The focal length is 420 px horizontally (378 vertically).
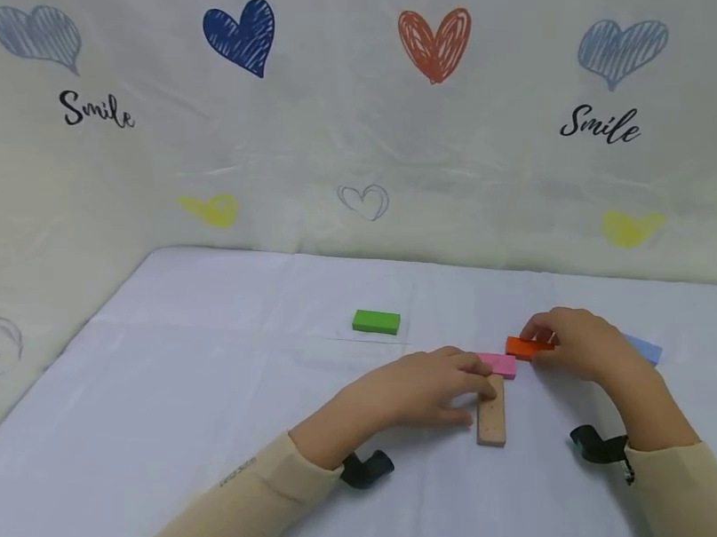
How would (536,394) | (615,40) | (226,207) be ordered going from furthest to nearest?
(226,207), (536,394), (615,40)

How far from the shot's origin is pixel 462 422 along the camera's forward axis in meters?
0.401

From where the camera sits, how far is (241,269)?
682 mm

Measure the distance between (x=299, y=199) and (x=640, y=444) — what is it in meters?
0.548

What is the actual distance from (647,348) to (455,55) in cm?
44.3

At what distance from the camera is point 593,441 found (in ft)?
1.262

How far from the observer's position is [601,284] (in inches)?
23.01

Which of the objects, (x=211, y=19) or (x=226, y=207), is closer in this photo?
(x=211, y=19)

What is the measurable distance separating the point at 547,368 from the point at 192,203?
1.782 ft

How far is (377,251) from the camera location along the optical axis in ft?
2.309

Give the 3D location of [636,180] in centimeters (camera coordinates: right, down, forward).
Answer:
(33.9, -12.0, 46.6)

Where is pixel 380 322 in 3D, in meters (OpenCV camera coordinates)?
(0.031, 0.081, 0.568)

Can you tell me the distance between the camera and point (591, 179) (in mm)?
487

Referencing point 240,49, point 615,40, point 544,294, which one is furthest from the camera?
point 544,294

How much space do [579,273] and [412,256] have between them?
0.872ft

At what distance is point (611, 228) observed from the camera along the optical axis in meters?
0.514

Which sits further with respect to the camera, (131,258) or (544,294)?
(131,258)

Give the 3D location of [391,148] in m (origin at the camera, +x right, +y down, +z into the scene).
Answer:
(0.045, -0.175, 0.552)

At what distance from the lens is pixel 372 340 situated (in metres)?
0.558

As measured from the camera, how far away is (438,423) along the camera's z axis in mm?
381

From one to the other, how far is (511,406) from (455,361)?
0.103 m

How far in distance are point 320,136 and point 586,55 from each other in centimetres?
33.0

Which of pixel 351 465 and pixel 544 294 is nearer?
pixel 351 465
